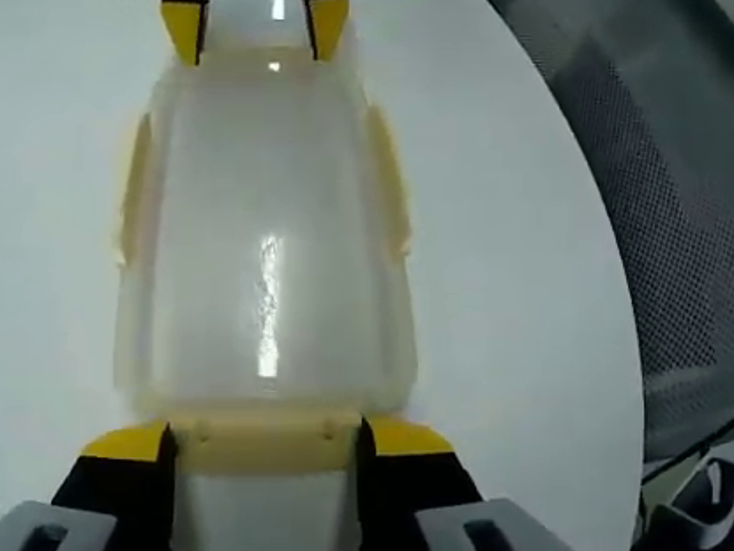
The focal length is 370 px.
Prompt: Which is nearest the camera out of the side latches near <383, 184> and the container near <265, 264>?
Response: The container

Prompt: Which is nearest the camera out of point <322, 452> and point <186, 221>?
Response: Point <322, 452>

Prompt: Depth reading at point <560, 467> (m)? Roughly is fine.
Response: ~0.14 m

